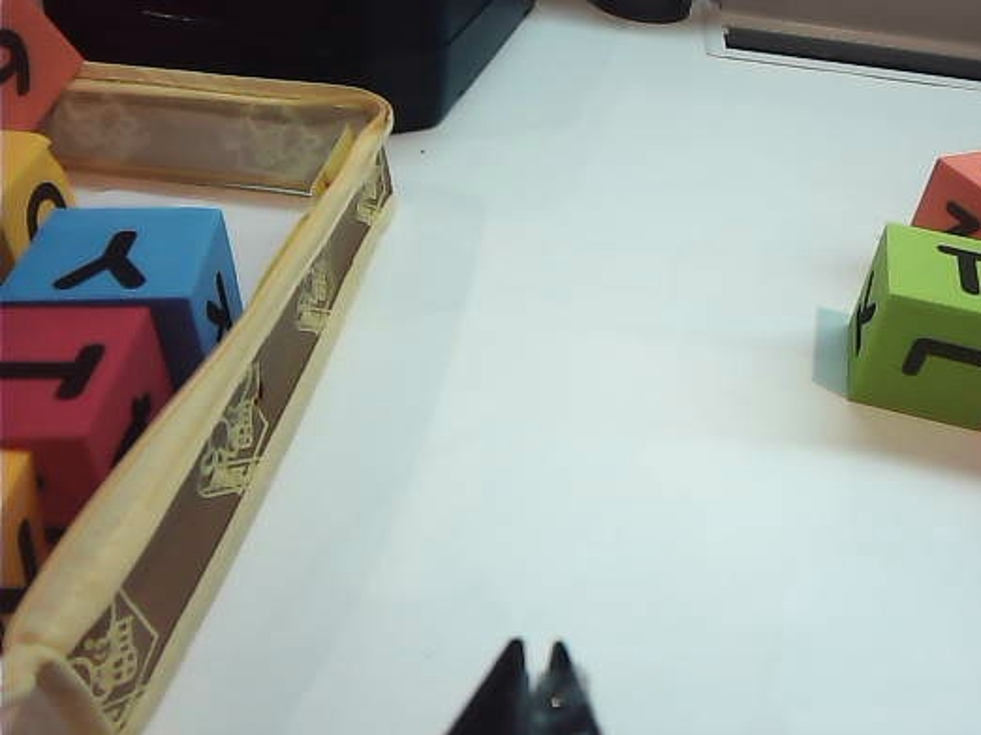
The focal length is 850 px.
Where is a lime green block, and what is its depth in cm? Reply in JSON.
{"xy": [942, 326], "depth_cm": 29.3}
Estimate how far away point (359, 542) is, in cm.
24.4
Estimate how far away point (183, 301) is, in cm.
24.0
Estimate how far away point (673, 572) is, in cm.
24.9
